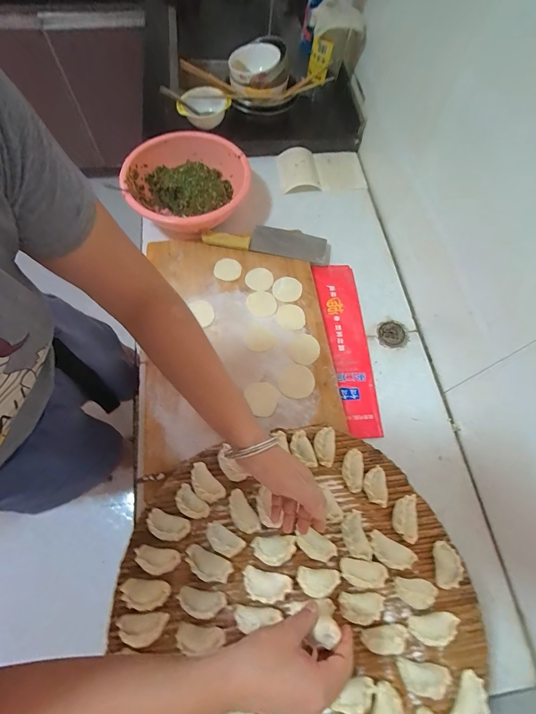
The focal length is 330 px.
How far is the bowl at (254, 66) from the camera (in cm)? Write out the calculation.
Edges: (230, 76), (279, 49)
Physical span ~ 14.8 cm
Apparent span = sqrt((279 - 230)**2 + (76 - 49)**2) = 56 px
Distance = focal length * physical span / apparent span = 330 * 14.8 / 56 = 87.2 cm
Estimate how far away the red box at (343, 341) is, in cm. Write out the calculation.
Edges: (330, 265), (370, 438)
Physical span ~ 38.1 cm
Apparent span = sqrt((370 - 330)**2 + (438 - 265)**2) = 178 px
Distance = focal length * physical span / apparent span = 330 * 38.1 / 178 = 70.6 cm
